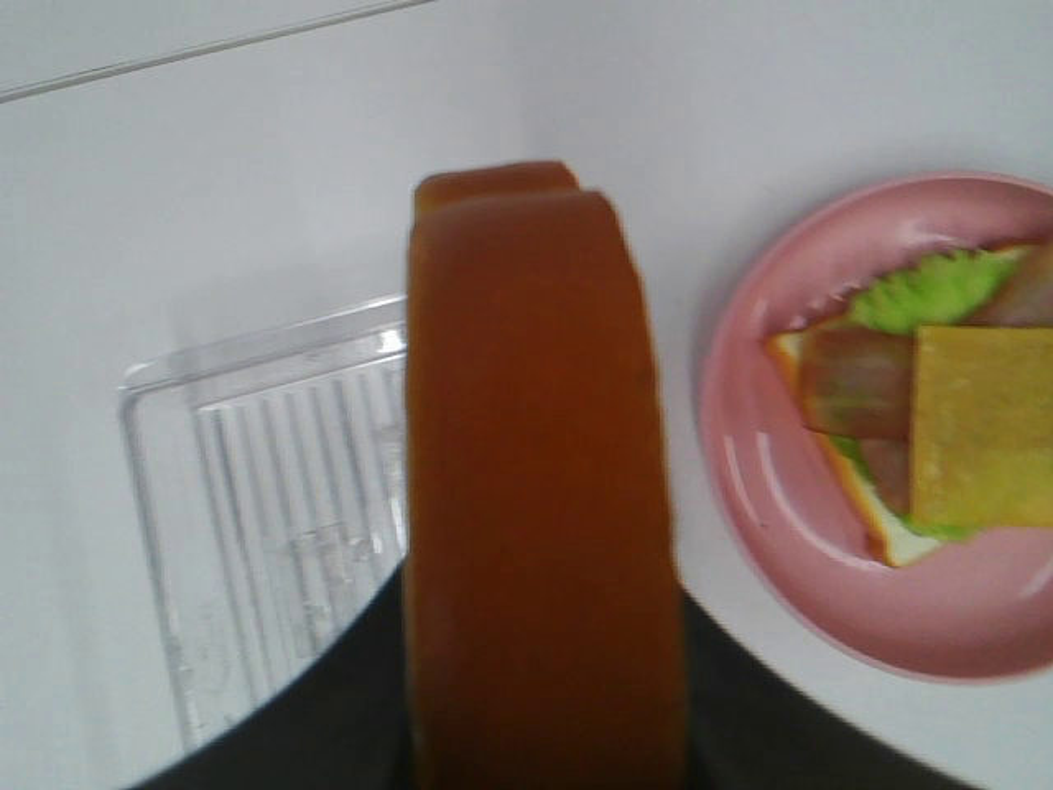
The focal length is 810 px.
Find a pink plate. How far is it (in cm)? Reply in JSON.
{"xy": [966, 613], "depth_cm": 34.6}
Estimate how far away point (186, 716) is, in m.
0.353
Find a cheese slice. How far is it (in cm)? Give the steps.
Location: (981, 451)
Edge pixels: (982, 328), (982, 525)
Size in pixels = 525 - 328 = 197 px
Actual size ≈ 7.8 cm
Depth = focal length × actual size / size in pixels = 810 × 7.8 / 197 = 32.1 cm
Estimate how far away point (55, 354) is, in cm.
36.7
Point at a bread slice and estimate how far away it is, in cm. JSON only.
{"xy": [894, 543], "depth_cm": 33.2}
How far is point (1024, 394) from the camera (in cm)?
32.6
